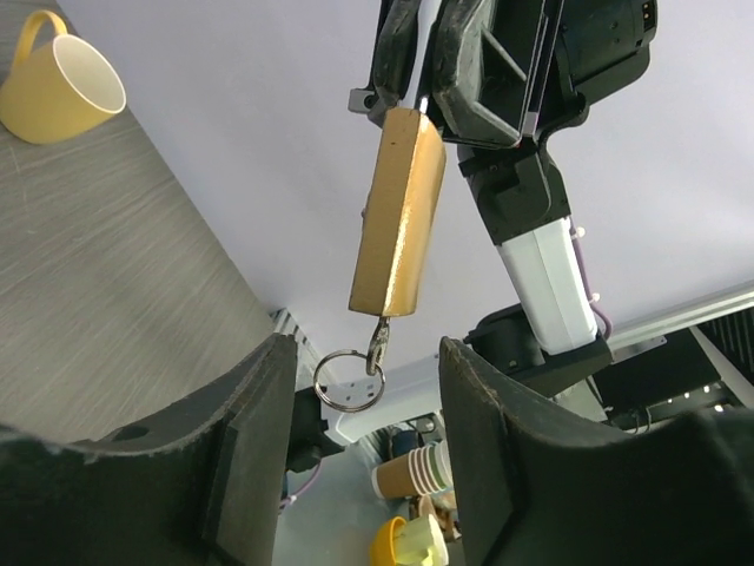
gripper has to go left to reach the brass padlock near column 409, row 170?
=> No.
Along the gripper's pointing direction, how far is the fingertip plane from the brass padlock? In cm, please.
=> About 0.9 centimeters.
